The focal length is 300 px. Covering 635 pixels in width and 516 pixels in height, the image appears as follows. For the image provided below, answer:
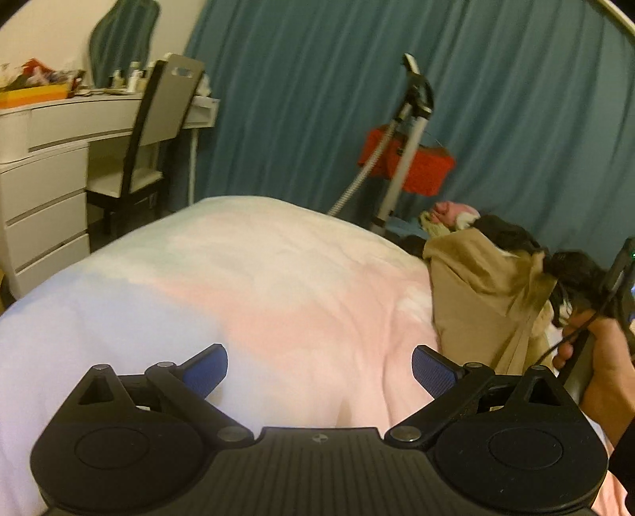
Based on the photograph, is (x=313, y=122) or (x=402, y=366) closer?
(x=402, y=366)

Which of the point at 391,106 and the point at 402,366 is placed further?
the point at 391,106

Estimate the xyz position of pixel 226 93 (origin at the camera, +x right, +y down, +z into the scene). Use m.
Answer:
(-0.512, -0.995, 1.308)

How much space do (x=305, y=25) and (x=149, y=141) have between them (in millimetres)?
966

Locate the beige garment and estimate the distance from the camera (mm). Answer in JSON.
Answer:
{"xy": [484, 286], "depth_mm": 432}

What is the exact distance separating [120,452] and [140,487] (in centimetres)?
1.2

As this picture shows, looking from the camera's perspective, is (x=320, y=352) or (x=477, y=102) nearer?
(x=320, y=352)

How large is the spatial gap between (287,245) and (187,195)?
4.643 feet

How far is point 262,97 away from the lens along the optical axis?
1294mm

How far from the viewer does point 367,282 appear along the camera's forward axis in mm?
398

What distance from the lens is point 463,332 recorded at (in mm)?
349

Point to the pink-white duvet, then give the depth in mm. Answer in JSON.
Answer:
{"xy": [254, 286], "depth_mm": 315}

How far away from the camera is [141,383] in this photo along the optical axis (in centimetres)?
8.1

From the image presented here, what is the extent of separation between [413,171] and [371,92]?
0.509 m

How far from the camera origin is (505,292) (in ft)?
1.372

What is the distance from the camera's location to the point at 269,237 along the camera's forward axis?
1.326 feet

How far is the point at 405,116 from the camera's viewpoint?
85.2 centimetres

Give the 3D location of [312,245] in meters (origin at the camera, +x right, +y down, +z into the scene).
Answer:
(-0.012, -0.048, 0.425)

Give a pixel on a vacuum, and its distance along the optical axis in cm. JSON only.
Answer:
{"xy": [405, 159], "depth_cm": 87.4}

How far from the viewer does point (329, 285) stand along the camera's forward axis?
0.363 metres
